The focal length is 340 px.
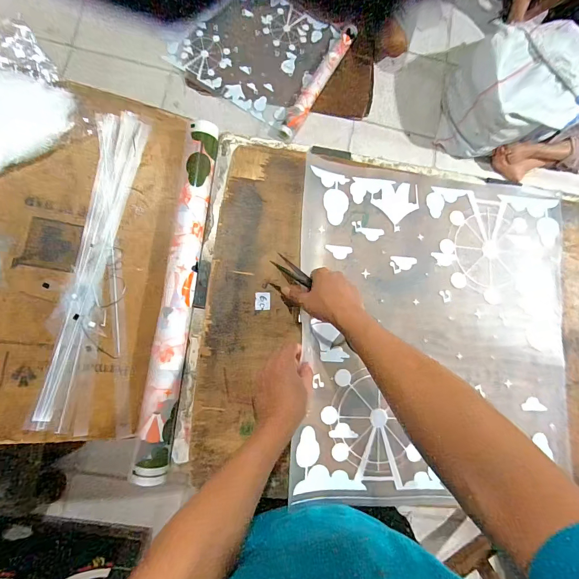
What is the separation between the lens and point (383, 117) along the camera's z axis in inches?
61.12

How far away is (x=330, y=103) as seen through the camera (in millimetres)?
1472

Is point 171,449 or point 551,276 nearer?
point 171,449

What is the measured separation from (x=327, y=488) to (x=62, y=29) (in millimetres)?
1886

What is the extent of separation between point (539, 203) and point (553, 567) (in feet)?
2.222

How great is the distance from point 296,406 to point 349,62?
1593 millimetres

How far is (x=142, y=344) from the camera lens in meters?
0.570

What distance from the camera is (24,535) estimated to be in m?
1.076

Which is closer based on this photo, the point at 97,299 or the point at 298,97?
the point at 97,299

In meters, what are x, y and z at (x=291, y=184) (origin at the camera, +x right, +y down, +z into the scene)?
(0.004, -0.196, 0.633)

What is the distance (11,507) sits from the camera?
1.044 metres

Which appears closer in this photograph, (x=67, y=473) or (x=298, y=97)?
(x=67, y=473)

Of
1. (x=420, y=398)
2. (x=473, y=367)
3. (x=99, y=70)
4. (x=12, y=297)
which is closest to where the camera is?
(x=420, y=398)

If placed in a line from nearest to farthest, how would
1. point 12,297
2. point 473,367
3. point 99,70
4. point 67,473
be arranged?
point 12,297, point 473,367, point 67,473, point 99,70

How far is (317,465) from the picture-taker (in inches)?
22.06

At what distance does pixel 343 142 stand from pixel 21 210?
1.281 m

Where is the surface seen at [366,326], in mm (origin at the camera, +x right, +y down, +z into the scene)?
(94, 45, 414)

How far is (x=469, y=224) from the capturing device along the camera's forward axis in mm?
659

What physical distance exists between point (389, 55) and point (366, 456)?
1.696 meters

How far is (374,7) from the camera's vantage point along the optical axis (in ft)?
4.771

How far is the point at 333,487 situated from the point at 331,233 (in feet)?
1.420

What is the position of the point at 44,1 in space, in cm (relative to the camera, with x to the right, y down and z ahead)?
(-101.7, -119.9, 141.0)

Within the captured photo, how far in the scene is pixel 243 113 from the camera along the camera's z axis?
1.442 m
